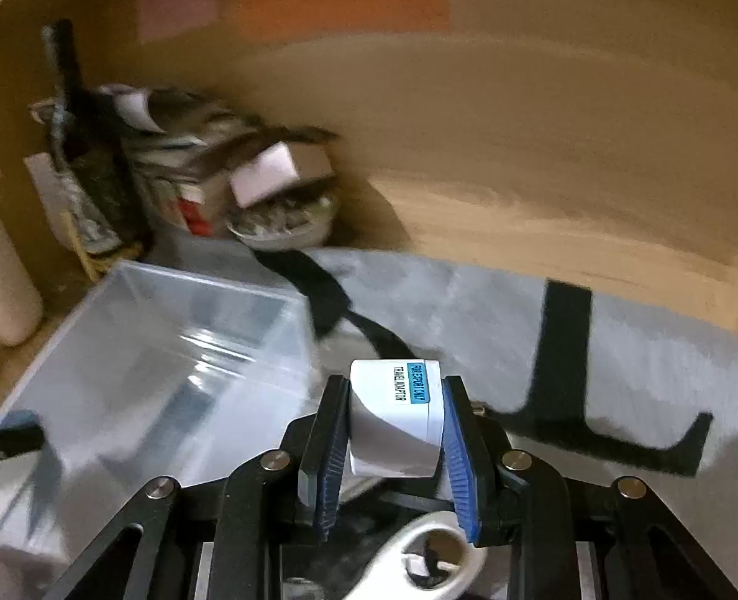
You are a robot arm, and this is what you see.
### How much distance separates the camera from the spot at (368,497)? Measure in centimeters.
19.5 cm

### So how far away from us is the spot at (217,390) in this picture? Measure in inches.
10.0 in

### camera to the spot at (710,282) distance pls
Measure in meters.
0.272 m

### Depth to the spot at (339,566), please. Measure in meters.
0.154 m

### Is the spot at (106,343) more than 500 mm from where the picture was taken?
No

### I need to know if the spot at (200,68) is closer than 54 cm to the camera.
Yes

